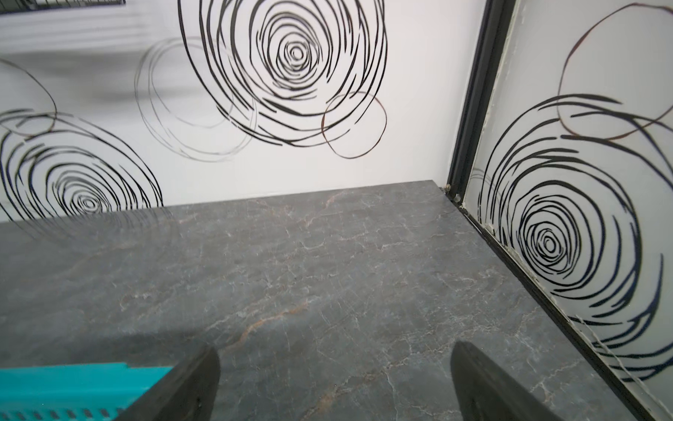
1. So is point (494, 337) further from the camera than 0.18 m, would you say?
yes
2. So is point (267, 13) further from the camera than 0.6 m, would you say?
no
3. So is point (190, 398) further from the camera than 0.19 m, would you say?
no
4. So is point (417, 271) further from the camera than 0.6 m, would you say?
no
